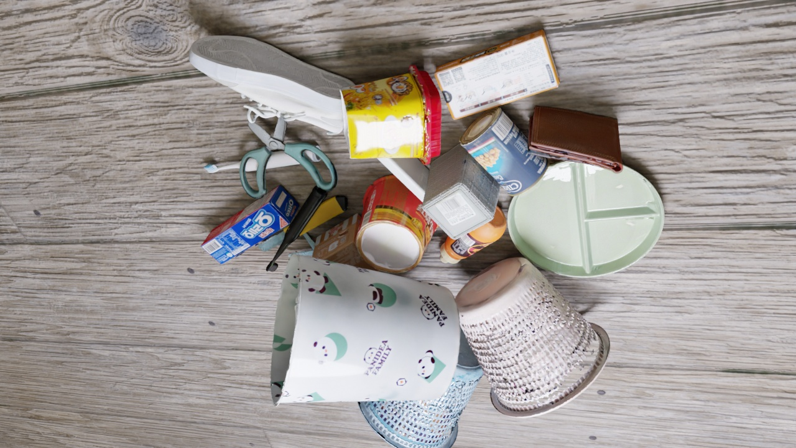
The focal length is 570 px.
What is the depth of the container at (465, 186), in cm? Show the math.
Opposite edges: (431, 162), (490, 220)
Real span across the line of sight ≈ 12.3 cm
Apparent span = √((490 - 431)² + (220 - 162)²) = 83 px
Depth = focal length × real span / apparent span = 570 × 12.3 / 83 = 84.5 cm
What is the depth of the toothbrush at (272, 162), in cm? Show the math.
Opposite edges: (205, 170), (314, 154)
Real span across the line of sight ≈ 18.4 cm
Apparent span = √((314 - 205)² + (170 - 154)²) = 110 px
Depth = focal length × real span / apparent span = 570 × 18.4 / 110 = 95.3 cm
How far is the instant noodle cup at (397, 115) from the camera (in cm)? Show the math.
Opposite edges: (344, 114), (441, 114)
Real span across the line of sight ≈ 13.3 cm
Apparent span = 441 - 344 = 97 px
Depth = focal length × real span / apparent span = 570 × 13.3 / 97 = 78.2 cm
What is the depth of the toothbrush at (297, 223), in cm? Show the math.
Opposite edges: (322, 189), (267, 271)
Real span across the line of sight ≈ 17.6 cm
Apparent span = √((322 - 267)² + (271 - 189)²) = 99 px
Depth = focal length × real span / apparent span = 570 × 17.6 / 99 = 101.3 cm
